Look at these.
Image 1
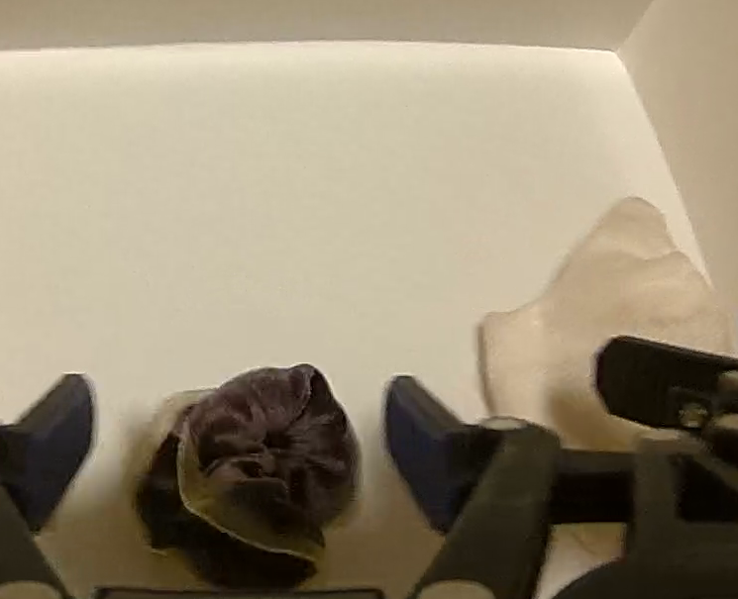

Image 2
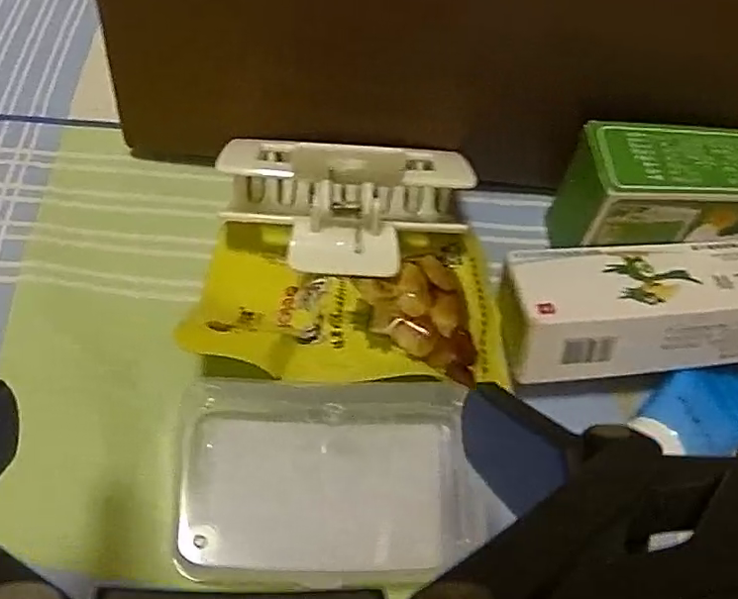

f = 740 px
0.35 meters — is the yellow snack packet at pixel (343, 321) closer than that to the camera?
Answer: Yes
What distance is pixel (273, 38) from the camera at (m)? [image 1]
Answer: ~0.277 meters
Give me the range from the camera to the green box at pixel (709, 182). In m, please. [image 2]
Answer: ~0.231 meters
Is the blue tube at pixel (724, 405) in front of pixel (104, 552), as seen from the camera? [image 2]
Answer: No
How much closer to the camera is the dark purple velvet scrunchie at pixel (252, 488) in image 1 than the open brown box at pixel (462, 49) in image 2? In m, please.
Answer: 0.040 meters
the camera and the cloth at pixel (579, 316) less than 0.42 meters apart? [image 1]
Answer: Yes
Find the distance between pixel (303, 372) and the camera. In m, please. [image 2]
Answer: ~0.214 meters
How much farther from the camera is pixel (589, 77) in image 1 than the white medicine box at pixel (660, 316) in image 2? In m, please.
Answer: 0.097 meters
